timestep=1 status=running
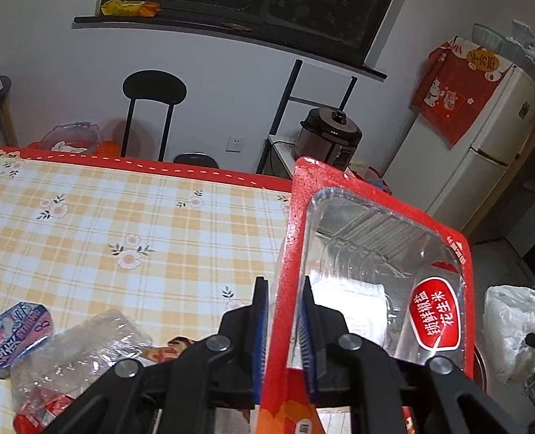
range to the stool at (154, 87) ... 93cm
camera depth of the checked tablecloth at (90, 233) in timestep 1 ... 42cm
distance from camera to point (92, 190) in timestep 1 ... 48cm
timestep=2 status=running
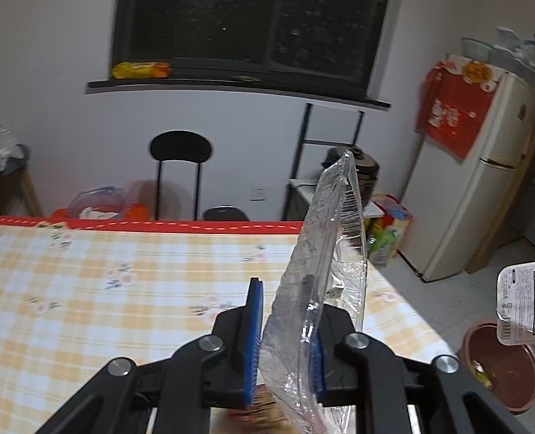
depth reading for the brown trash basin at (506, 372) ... 48cm
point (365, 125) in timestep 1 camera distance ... 165cm
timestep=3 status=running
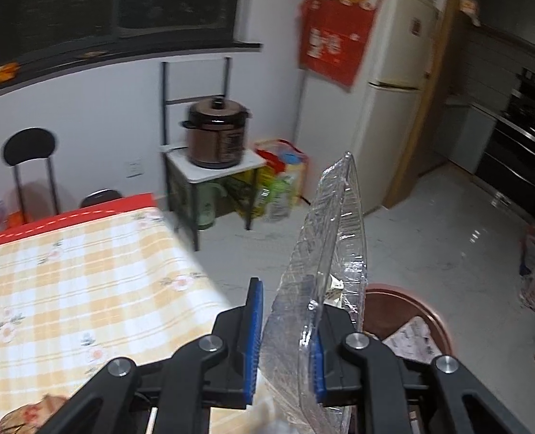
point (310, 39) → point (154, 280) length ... 148cm
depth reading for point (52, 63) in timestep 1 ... 91cm
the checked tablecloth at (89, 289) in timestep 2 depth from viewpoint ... 43cm
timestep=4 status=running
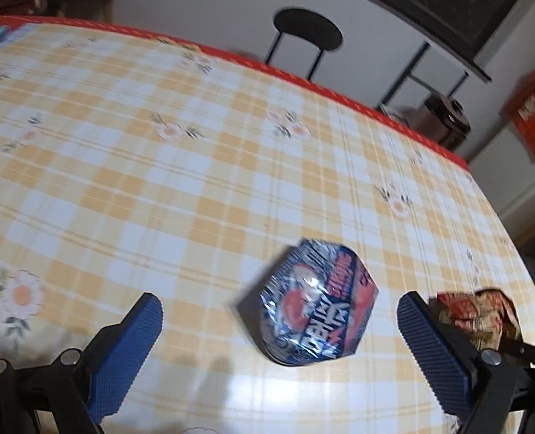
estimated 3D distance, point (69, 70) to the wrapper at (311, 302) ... 43cm
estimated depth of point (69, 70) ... 31cm
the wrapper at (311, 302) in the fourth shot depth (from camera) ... 23cm
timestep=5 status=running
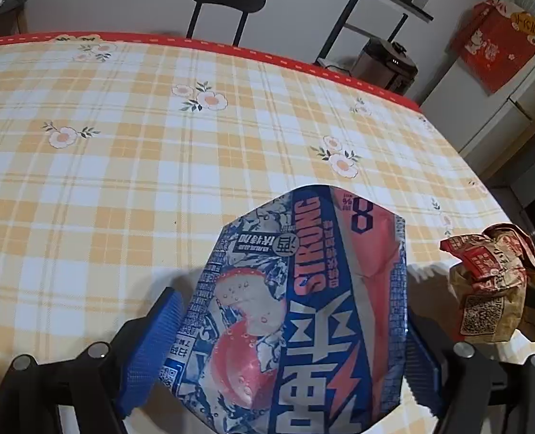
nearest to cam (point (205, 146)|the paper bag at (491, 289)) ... the paper bag at (491, 289)
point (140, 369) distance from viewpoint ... 7cm
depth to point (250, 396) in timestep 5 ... 8cm
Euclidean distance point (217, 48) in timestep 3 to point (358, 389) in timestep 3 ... 152cm
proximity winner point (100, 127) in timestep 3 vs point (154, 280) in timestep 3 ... point (154, 280) in timestep 3
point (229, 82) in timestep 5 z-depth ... 36cm
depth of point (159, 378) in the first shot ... 7cm
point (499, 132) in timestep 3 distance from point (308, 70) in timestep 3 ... 212cm
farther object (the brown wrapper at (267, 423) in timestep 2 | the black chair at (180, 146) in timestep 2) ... the black chair
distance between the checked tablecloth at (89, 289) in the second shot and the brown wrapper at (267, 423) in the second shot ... 36cm
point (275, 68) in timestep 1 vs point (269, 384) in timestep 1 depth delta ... 120cm
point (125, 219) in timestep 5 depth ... 21cm
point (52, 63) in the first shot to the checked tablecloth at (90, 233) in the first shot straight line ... 108cm
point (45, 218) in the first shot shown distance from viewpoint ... 40cm
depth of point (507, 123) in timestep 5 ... 118cm
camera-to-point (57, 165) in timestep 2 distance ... 112cm
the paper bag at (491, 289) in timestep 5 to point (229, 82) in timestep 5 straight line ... 38cm
